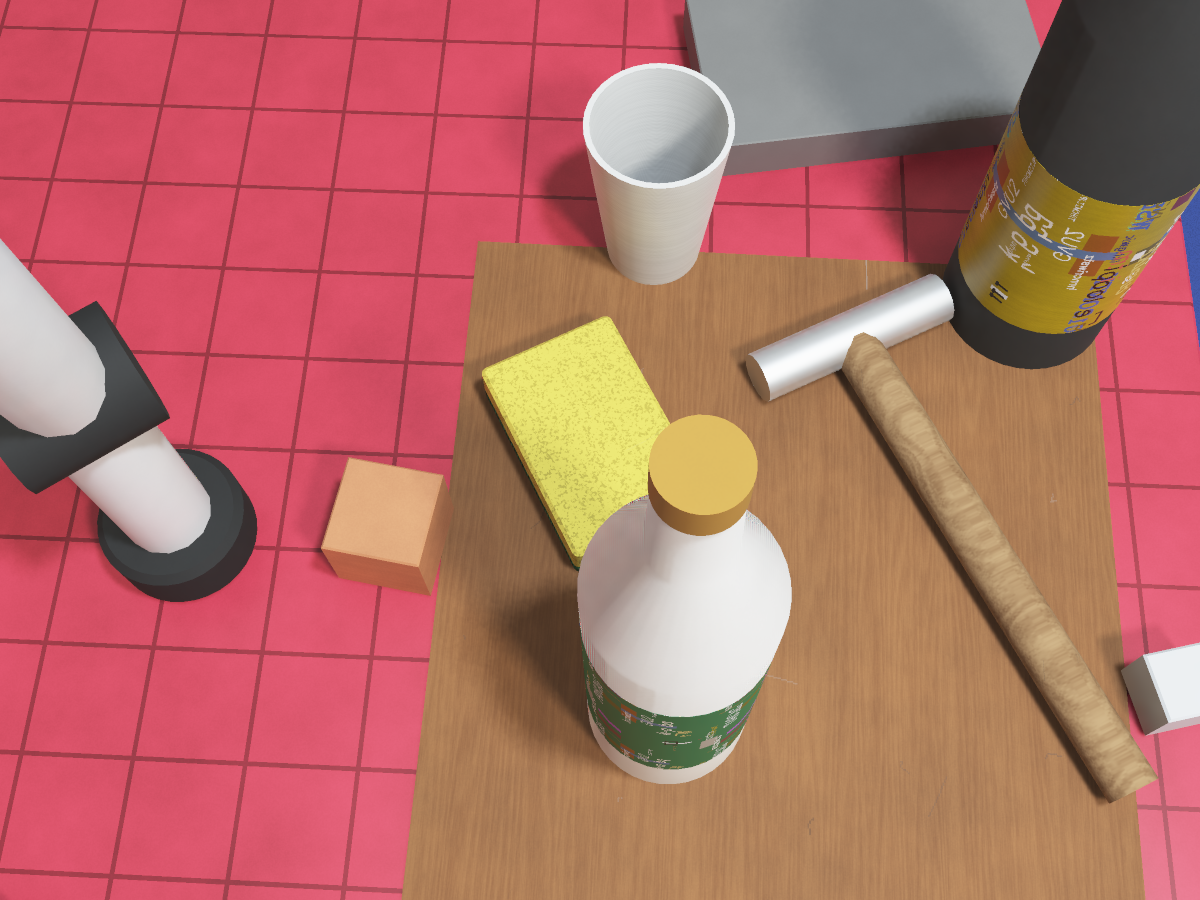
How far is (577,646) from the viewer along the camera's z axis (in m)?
0.660

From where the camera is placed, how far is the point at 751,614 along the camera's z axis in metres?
0.446

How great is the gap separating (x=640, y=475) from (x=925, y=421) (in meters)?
0.147

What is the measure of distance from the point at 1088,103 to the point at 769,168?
251mm

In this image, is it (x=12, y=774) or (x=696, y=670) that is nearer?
(x=696, y=670)

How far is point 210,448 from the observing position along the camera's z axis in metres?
0.705

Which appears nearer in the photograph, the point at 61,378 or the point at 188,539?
the point at 61,378

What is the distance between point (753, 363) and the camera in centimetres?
69.8

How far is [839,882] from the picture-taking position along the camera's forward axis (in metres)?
0.615

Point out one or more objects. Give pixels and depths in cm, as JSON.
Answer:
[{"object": "hammer", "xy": [957, 509], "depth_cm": 65.9}, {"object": "sponge", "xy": [578, 426], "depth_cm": 67.7}]

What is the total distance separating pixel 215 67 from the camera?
0.802 m

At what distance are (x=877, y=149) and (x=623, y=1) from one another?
0.184 m

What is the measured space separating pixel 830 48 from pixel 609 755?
415mm

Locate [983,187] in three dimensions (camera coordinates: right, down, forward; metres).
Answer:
(0.186, -0.127, 0.652)

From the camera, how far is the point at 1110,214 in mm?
581

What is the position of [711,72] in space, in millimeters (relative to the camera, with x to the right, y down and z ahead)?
(63, -213, 760)

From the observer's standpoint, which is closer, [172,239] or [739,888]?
[739,888]

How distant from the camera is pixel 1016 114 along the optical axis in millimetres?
598
